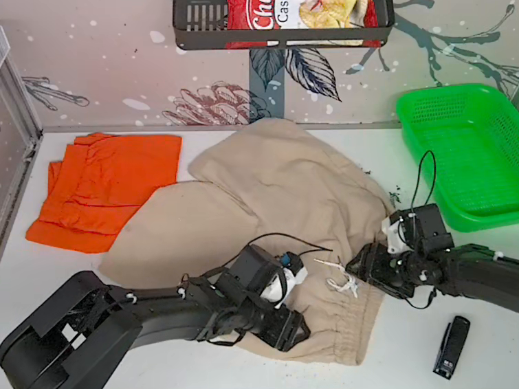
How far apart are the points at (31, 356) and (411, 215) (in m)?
0.572
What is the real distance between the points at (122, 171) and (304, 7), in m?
0.541
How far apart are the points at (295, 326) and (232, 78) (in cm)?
60.8
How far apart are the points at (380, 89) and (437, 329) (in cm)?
56.4
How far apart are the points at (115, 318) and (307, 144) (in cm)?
78.6
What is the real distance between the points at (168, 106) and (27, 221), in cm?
41.8
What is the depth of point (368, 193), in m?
1.067
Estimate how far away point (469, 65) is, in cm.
115.5
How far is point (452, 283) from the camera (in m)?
0.689
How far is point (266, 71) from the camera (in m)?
1.169
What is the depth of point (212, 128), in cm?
126.7
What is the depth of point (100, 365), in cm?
46.6
